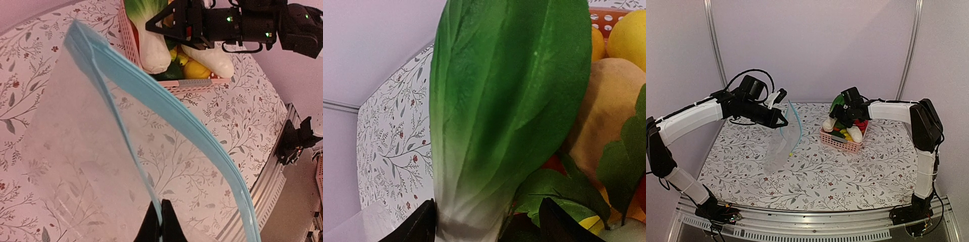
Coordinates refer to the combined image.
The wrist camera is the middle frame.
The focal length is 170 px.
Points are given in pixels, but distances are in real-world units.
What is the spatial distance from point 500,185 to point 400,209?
35.7cm

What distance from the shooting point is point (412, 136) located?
0.31m

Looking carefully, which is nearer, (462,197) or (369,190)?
(462,197)

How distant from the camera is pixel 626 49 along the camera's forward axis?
9.0 cm

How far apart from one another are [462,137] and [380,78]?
1.694 ft

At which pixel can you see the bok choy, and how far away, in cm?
(509, 100), 5.8 cm

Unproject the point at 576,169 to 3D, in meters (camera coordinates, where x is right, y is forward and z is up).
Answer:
(0.053, 0.088, -0.029)

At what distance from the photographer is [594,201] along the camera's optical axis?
3.22 inches

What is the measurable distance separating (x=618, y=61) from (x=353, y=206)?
0.82m

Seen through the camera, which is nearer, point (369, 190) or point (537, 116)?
point (537, 116)

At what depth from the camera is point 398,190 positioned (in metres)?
0.32

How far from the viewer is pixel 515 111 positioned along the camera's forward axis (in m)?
0.06

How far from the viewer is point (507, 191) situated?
0.08m

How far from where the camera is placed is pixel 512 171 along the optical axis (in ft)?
0.23

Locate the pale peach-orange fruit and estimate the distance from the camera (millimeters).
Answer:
(606, 111), 71 millimeters

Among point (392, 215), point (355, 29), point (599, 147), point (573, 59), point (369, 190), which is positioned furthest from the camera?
point (369, 190)

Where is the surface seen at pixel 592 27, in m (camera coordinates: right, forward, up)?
(0.097, 0.119, 0.084)

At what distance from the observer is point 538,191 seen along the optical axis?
10.8cm

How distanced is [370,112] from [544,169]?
0.56 metres
